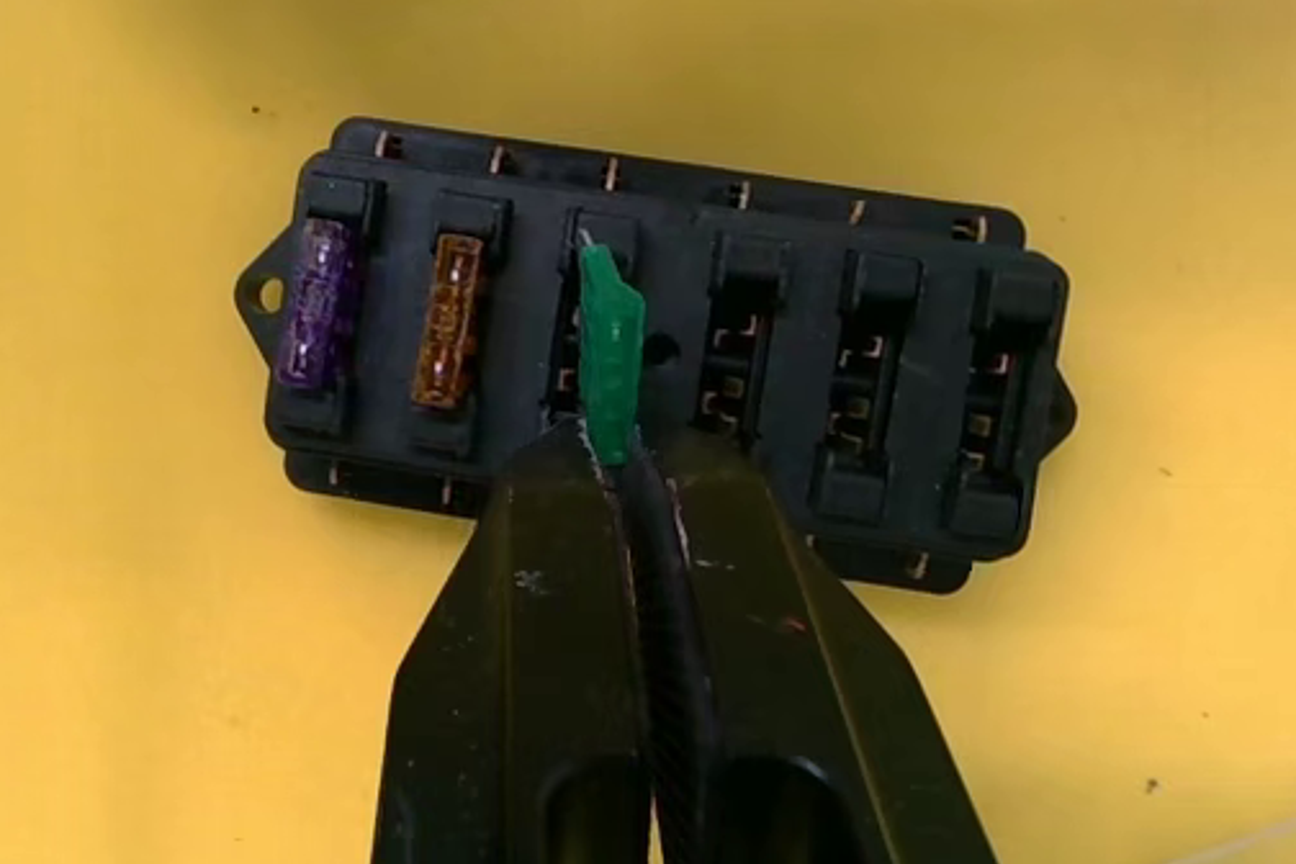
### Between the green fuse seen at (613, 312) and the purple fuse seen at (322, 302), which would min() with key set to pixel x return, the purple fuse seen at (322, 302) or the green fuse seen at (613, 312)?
the purple fuse

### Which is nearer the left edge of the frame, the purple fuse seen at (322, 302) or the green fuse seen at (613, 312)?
the purple fuse

